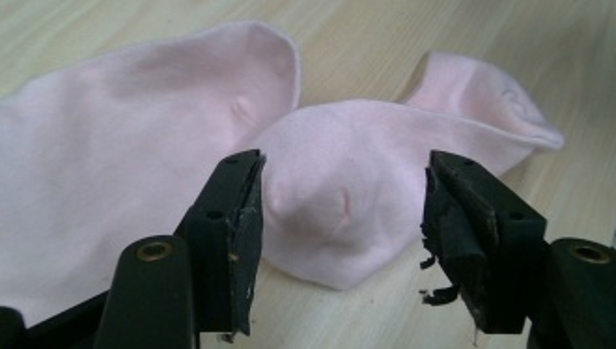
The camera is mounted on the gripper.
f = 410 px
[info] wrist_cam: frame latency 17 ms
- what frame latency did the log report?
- the log reported a frame latency of 17 ms.
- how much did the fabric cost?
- can't tell from the photo
- Find the distance between the point located at (195, 153) and the spot at pixel (523, 84). Answer in centimeters.
- roughly 18.7cm
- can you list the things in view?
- a pink piece of fabric, two black gripper fingers and a light wood-look surface.
- Is the distance from the camera to the point located at (195, 153) smaller than the distance from the camera to the spot at pixel (508, 111)?
- yes
- Please tell me whether the spot at pixel (215, 43) or the spot at pixel (523, 84) is farther from the camera.
- the spot at pixel (523, 84)
- Any idea how far the spot at pixel (210, 150) is from the spot at pixel (508, 111)? Answer in centimeters.
- roughly 14.3cm
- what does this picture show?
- a piece of light pink fabric lies crumpled on a pale wood-grain surface, with two black gripper fingers open in front of it.
